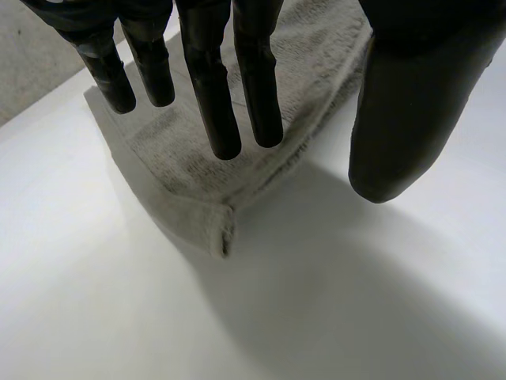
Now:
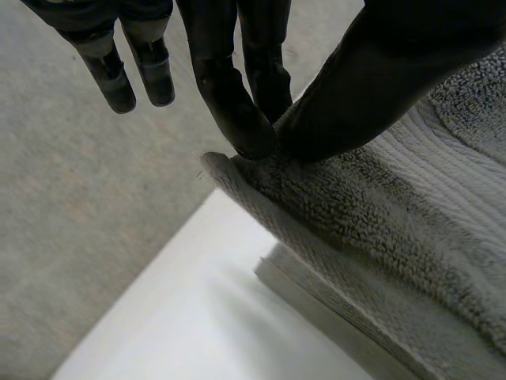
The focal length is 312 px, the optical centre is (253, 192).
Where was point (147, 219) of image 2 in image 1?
[21, 67]
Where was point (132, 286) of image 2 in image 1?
[1, 128]
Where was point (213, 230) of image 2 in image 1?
[76, 90]
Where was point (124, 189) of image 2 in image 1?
out of view
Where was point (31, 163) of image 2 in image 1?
out of view
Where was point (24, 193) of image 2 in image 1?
out of view
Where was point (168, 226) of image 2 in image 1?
[46, 80]
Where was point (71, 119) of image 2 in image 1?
out of view
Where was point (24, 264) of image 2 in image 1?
out of view
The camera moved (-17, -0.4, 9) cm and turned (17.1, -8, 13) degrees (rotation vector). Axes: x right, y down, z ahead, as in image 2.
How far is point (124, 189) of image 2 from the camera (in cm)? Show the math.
Match in image 1: out of view, so can't triangulate
Depth ~ 53.5 cm
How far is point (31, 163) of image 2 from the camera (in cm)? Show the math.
Match in image 1: out of view, so can't triangulate
Depth ~ 46.7 cm
